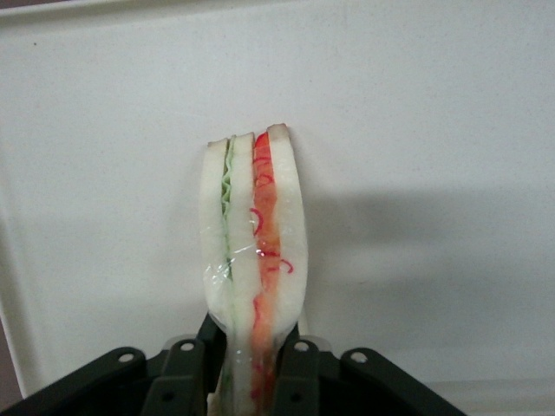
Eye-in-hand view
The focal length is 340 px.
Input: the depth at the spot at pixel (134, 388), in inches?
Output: 4.1
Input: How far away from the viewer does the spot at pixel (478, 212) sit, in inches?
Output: 7.8
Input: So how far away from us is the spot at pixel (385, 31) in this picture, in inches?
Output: 7.2
